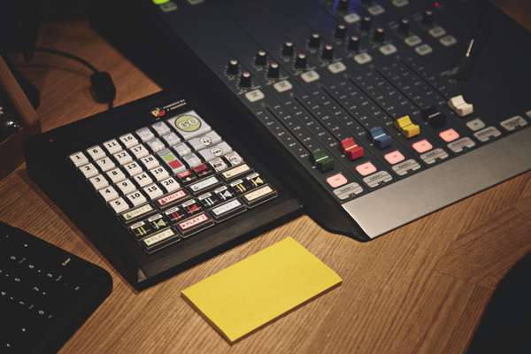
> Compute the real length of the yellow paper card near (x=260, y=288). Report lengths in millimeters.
Roughly 122 mm.
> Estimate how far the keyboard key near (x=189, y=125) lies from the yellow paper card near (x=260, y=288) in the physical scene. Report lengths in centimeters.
I get 21 cm.
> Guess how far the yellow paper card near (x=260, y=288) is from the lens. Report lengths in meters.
About 0.95 m from the camera.
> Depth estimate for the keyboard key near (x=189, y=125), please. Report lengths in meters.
Roughly 1.07 m from the viewpoint.
